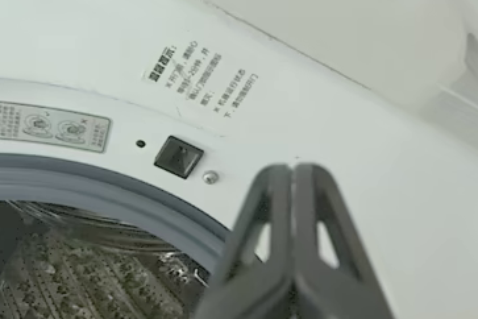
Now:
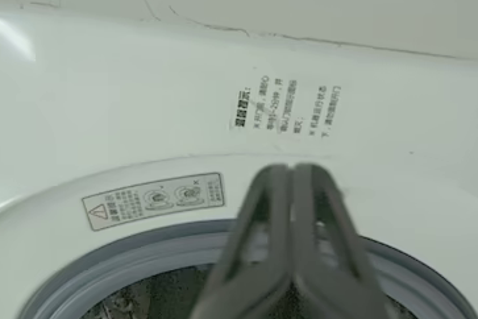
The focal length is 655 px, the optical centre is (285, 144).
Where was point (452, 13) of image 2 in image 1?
[368, 50]
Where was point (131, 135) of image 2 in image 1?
[41, 51]
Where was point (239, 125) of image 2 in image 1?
[151, 79]
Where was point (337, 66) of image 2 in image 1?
[261, 56]
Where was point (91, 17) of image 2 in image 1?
out of view
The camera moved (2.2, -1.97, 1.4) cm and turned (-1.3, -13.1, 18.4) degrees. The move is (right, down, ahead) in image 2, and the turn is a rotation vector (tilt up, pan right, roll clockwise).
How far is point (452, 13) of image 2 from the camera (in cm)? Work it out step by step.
In image 1: (368, 50)
Lens distortion: small
Without the rotation = (368, 50) rotated by (1.3, 13.1, -18.4) degrees = (486, -18)
Parallax in x = 486 - 452 = 34 px
Pixels from centre = 486 - 285 = 201 px
Depth = (focal length × move right - pixels from centre × move ahead) / parallax = (655 × 2.2 - 201 × 1.4) / 34 = (1441 - 281.4) / 34 = 1159.6 / 34 = 34.1 cm
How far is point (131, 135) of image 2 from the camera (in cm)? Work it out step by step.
In image 1: (41, 51)
Lens distortion: small
Without the rotation = (41, 51) rotated by (1.3, 13.1, -18.4) degrees = (180, 96)
Parallax in x = 180 - 131 = 49 px
Pixels from centre = 180 - 285 = -105 px
Depth = (focal length × move right - pixels from centre × move ahead) / parallax = (655 × 2.2 - (-105) × 1.4) / 49 = (1441 - (-147)) / 49 = 1588 / 49 = 32.4 cm
